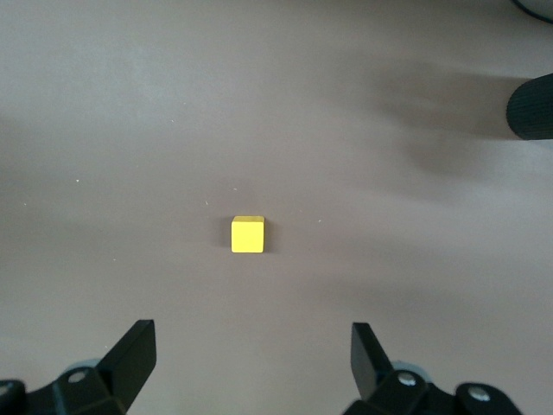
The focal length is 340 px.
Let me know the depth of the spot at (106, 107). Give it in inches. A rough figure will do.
21

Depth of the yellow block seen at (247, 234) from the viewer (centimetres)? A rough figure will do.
52

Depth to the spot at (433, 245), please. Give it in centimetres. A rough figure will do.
57

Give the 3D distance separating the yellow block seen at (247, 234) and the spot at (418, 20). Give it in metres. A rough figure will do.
0.42

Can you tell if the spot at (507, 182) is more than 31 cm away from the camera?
yep

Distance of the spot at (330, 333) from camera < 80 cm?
yep

